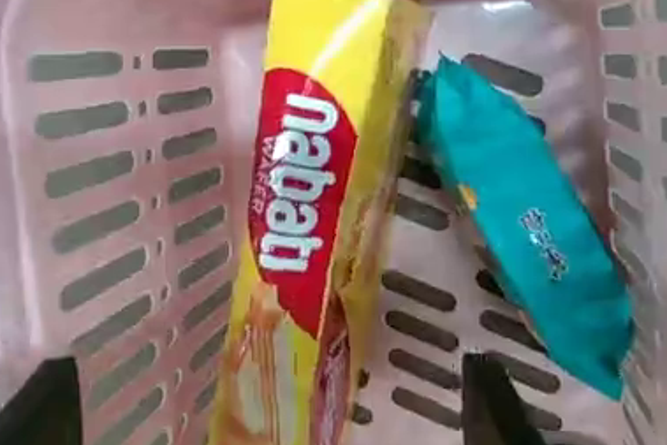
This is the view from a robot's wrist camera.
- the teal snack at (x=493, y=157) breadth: 3.6 centimeters
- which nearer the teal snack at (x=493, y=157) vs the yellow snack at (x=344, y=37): The yellow snack
